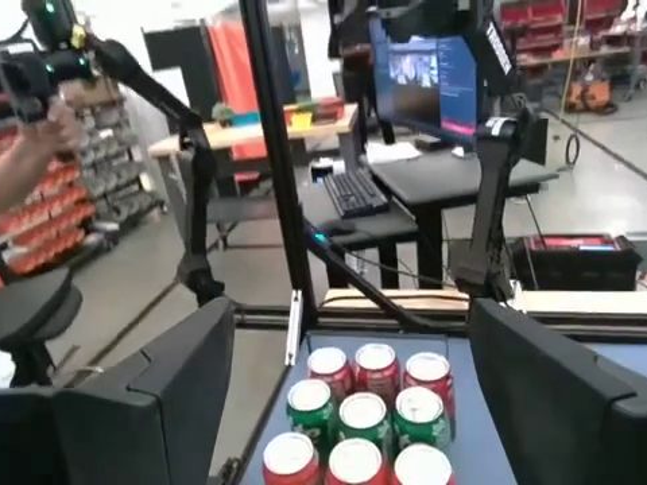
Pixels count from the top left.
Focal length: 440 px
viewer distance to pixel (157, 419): 2.5in.
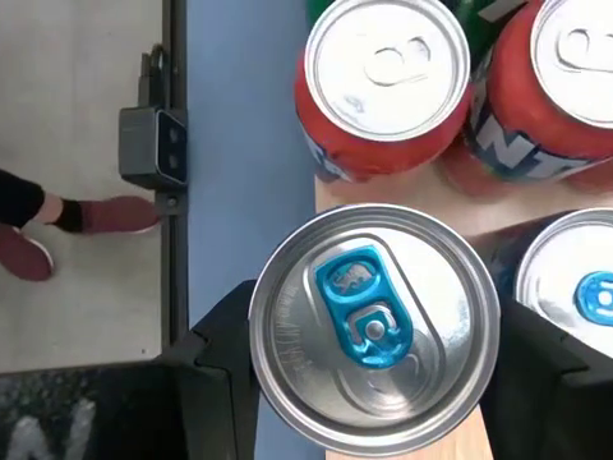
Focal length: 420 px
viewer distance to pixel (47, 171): 44.5in.
